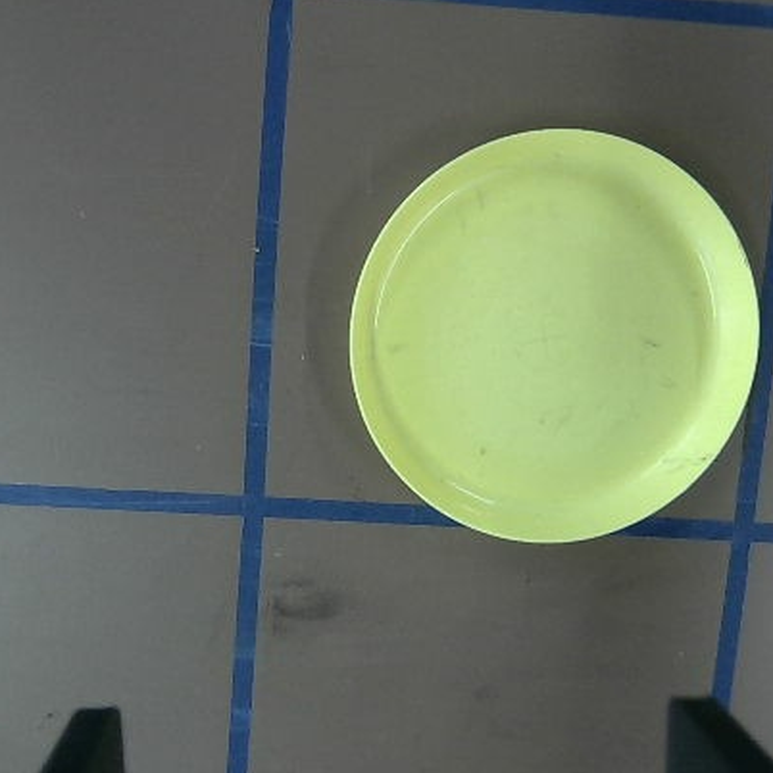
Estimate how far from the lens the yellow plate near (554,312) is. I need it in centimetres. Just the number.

41.2

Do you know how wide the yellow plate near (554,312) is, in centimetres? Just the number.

18.6

